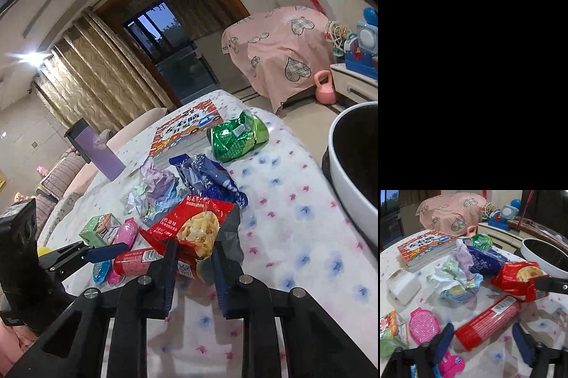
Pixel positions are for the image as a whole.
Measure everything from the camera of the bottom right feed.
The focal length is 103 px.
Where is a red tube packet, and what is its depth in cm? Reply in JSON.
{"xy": [487, 323], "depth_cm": 10.8}
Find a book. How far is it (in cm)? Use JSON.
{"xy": [427, 247], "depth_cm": 21.2}
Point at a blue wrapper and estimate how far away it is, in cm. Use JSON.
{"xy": [485, 262], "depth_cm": 15.1}
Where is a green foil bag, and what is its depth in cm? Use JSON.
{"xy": [482, 241], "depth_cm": 23.7}
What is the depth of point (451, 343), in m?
0.116
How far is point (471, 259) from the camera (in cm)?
12.5
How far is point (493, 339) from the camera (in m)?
0.124
